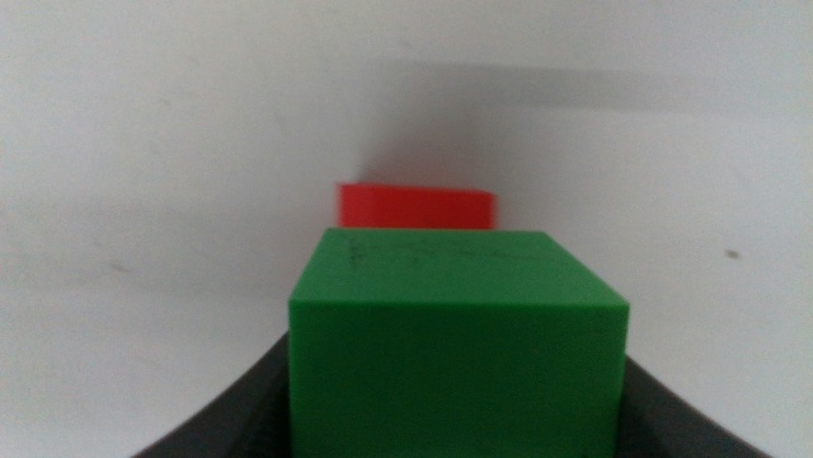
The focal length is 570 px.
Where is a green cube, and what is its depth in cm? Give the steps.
Pixel: (459, 350)
Edge pixels: (288, 342), (625, 342)
Size in pixels = 625 - 288 = 337 px
Real size ≈ 5.3 cm
Depth = focal length * real size / size in pixels = 570 * 5.3 / 337 = 9.0 cm
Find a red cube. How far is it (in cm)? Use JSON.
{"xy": [416, 208], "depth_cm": 20.7}
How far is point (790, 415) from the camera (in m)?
0.24
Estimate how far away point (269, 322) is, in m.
0.23
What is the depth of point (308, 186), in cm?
22.7
